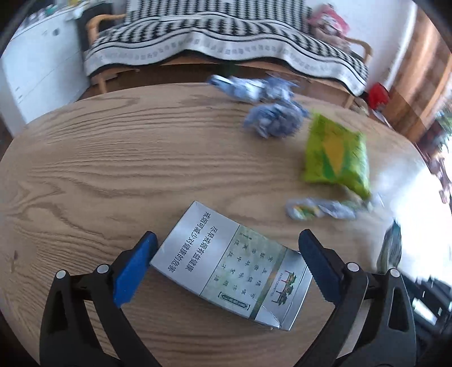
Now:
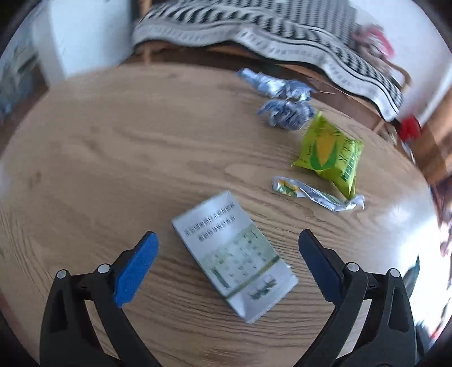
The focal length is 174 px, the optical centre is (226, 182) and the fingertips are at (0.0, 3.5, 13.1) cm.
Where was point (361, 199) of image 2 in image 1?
[379, 197]
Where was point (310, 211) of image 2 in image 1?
[333, 228]
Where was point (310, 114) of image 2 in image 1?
[303, 113]
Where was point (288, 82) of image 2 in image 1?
[266, 82]
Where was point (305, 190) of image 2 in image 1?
[324, 207]
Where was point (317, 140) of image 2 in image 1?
[324, 145]
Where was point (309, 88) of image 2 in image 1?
[288, 83]
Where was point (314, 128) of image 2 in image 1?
[316, 131]
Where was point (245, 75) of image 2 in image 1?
[217, 83]
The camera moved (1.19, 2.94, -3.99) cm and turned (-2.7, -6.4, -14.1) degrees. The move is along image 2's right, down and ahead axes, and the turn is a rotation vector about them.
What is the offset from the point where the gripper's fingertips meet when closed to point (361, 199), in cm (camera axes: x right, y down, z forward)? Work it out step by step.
Same point in image 1: (379, 197)
Lens distortion: too large to triangulate
Estimated depth ≈ 15.0 cm
Right of the camera ≈ 14.9 cm
Down from the camera ≈ 1.8 cm
Offset = (right, down, depth) - fingertips = (14.9, 1.8, 15.0) - (0.0, 3.5, 13.1) = (14.9, -1.7, 1.9) cm
Between the fingers? no
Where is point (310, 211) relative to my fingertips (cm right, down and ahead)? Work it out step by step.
Same point in image 1: (333, 228)
Lens distortion: too large to triangulate
Estimated depth ≈ 16.2 cm
Right of the camera ≈ 8.6 cm
Down from the camera ≈ 3.0 cm
Offset = (right, down, depth) - fingertips = (8.6, 3.0, 16.2) - (0.0, 3.5, 13.1) = (8.6, -0.5, 3.1) cm
Between the fingers? no
